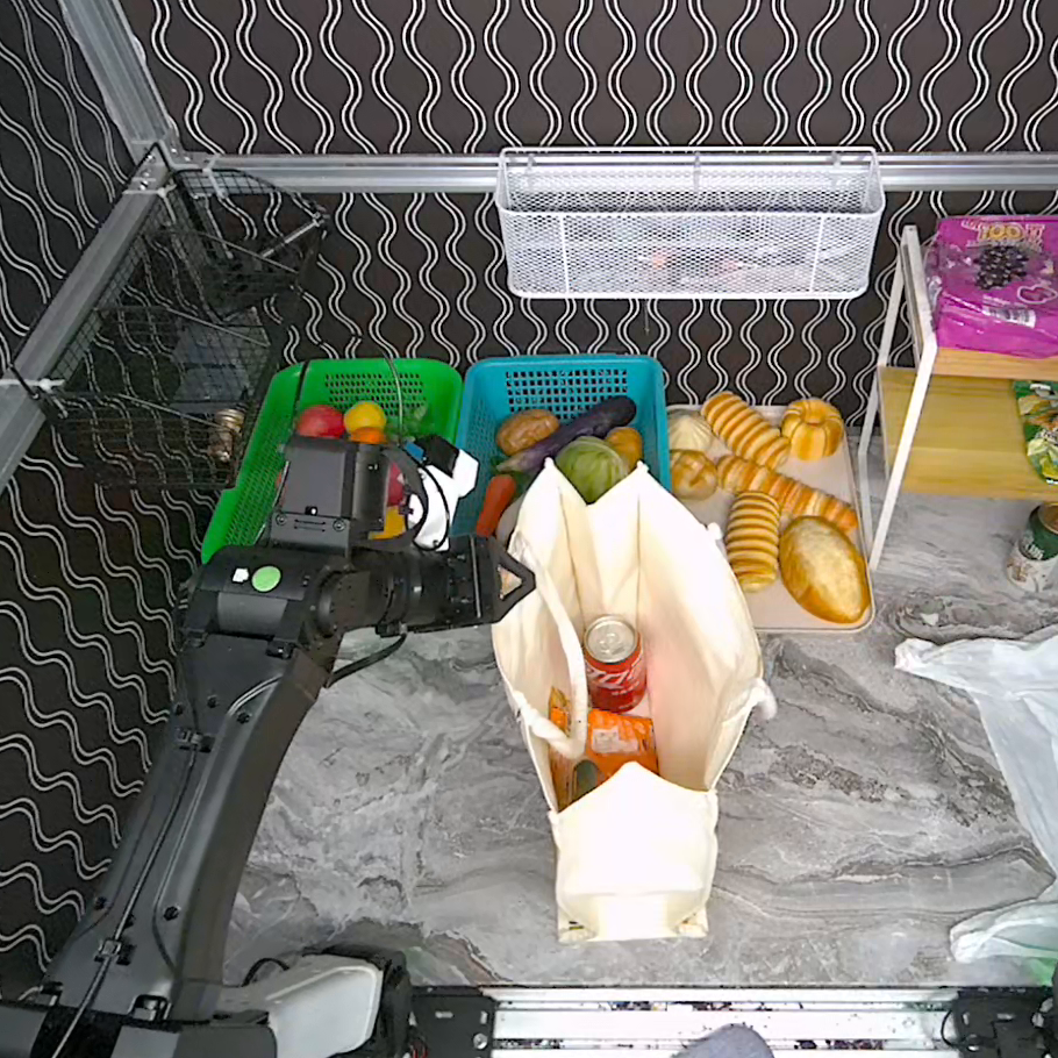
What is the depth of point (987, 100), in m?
0.921
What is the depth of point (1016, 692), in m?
0.937
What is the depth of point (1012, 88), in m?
0.911
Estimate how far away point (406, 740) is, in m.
0.938
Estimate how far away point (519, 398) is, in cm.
119.4
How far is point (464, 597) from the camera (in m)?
0.627
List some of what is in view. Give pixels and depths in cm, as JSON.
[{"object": "oval golden bread loaf", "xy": [821, 564], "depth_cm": 102.0}, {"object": "teal plastic basket", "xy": [493, 387], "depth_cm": 117.3}, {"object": "pumpkin shaped bread", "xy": [814, 429], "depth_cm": 117.2}, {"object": "purple eggplant", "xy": [615, 412], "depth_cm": 117.5}, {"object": "beige bread tray", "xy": [778, 483], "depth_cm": 112.8}, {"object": "striped bread roll", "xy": [753, 522], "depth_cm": 109.0}]
